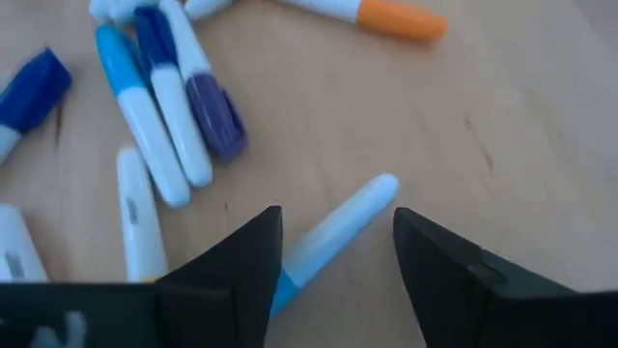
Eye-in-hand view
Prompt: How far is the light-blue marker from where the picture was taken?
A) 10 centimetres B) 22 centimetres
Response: A

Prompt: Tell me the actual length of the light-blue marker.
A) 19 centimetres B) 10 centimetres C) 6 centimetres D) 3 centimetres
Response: C

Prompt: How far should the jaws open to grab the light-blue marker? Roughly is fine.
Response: 1 centimetre.

